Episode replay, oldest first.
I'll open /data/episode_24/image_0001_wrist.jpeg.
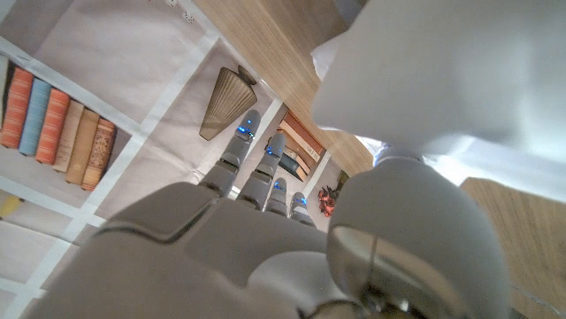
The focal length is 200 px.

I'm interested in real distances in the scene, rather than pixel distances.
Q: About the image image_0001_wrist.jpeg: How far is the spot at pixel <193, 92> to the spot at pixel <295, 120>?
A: About 19.4 cm.
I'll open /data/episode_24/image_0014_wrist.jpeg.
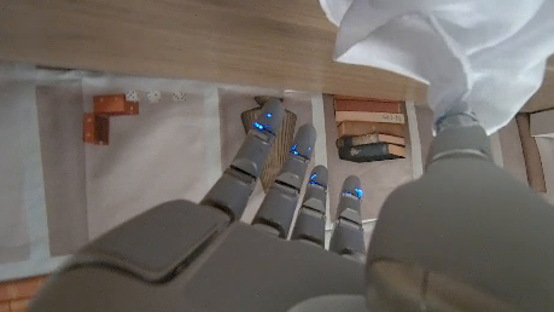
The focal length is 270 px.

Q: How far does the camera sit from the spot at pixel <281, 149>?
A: About 37.4 cm.
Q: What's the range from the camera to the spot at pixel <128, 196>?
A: About 34.8 cm.
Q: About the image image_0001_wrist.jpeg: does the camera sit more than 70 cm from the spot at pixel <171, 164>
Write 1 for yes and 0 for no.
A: 0
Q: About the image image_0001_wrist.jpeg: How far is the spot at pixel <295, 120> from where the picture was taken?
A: About 40.1 cm.
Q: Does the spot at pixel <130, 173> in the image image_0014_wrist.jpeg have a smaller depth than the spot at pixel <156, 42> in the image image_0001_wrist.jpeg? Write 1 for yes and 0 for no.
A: 0
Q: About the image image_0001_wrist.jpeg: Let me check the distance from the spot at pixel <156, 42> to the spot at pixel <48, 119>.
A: About 17.6 cm.
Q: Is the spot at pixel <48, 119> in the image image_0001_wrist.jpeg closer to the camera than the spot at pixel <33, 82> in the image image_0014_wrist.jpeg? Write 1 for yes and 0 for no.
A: 1
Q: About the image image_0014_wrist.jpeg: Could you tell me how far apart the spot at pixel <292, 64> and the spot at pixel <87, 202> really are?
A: About 28.0 cm.
